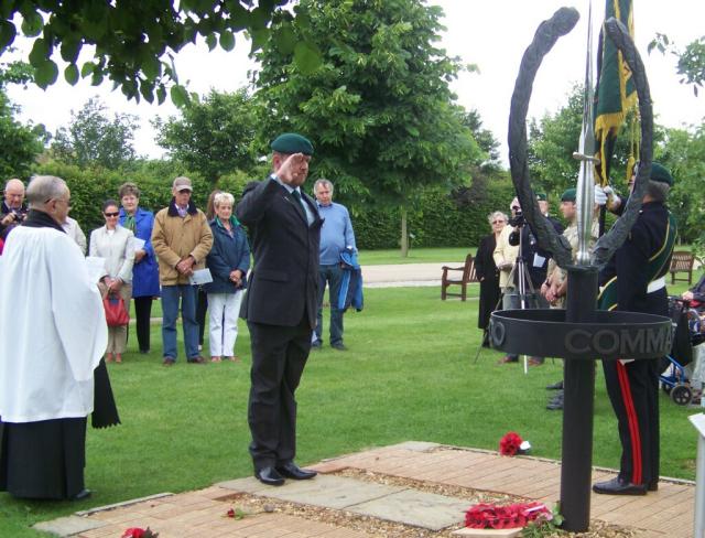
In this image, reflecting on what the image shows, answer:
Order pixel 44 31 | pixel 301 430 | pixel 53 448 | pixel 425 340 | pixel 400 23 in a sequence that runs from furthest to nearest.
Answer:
pixel 400 23 → pixel 425 340 → pixel 301 430 → pixel 53 448 → pixel 44 31

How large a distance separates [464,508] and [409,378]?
5246mm

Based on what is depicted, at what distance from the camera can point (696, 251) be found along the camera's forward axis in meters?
9.44

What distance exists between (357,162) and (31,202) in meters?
15.9

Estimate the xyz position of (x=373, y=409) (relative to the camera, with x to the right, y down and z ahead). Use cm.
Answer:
(21, 134, 939)

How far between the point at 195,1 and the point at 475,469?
3.78m

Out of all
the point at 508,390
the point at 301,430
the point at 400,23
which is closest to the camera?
the point at 301,430

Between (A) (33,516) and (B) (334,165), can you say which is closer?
(A) (33,516)

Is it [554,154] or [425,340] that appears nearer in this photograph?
[425,340]

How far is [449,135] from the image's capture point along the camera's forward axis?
2219 cm

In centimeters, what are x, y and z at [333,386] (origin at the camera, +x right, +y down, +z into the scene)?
(-21, 127, 1060)

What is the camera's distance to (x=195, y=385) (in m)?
10.8

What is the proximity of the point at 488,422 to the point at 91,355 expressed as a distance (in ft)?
12.6

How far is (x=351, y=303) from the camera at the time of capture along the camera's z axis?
14.1 m

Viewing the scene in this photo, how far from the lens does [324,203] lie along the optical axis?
13234 mm

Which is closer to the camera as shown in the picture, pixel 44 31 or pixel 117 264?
pixel 44 31

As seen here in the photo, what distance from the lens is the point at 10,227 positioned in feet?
36.7

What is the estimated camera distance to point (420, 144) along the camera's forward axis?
2125 cm

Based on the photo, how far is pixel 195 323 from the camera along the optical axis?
41.2ft

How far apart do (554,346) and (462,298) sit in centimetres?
1753

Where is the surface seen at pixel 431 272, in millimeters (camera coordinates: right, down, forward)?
(2575, 126, 32125)

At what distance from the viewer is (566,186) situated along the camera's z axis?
44875mm

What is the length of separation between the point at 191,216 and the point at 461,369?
3.86 meters
